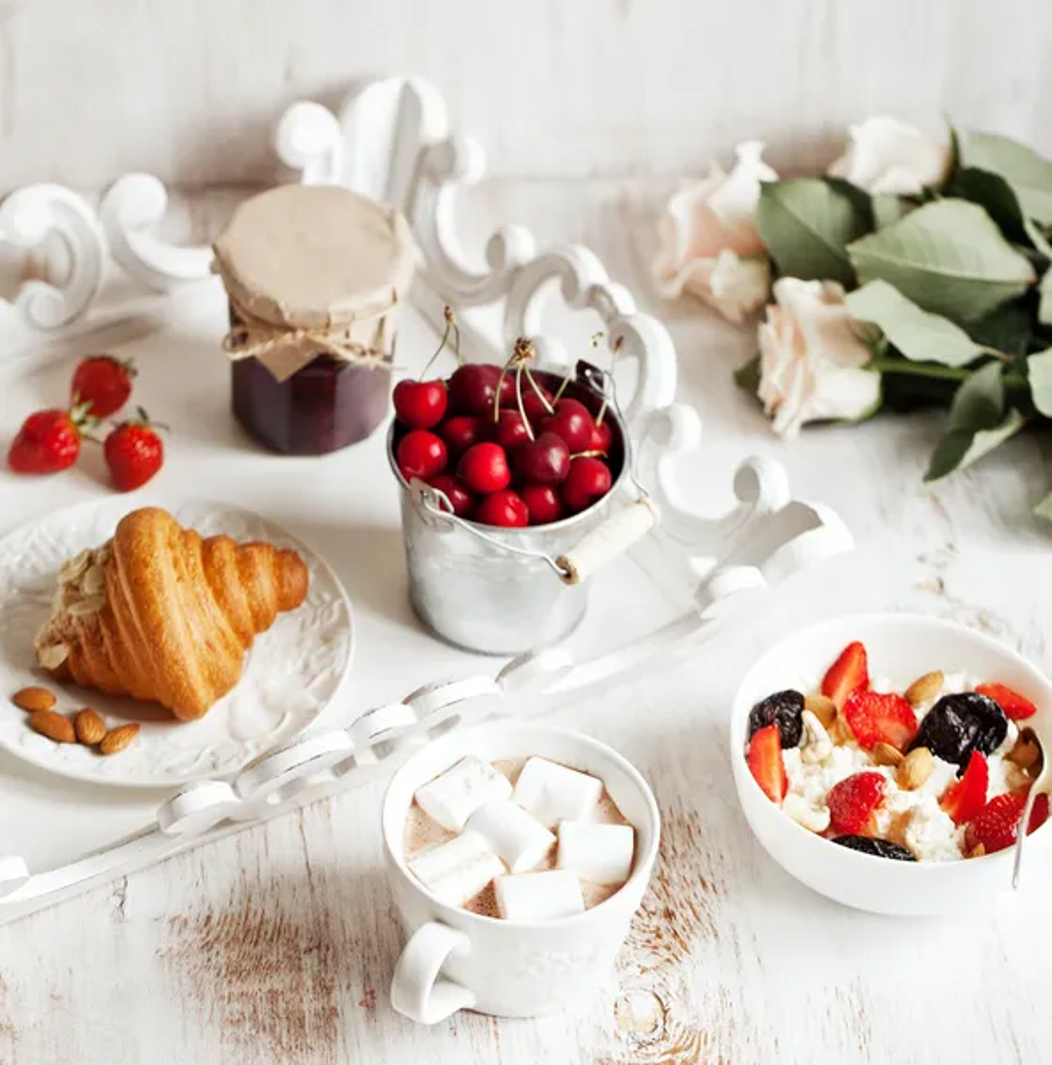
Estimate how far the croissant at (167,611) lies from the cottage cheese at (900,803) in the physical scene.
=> Approx. 30.9 cm
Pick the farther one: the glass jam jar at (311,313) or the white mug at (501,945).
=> The glass jam jar
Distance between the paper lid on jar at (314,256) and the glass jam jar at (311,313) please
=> Approx. 3.8 cm
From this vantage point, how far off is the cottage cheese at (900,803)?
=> Approx. 102.7 cm
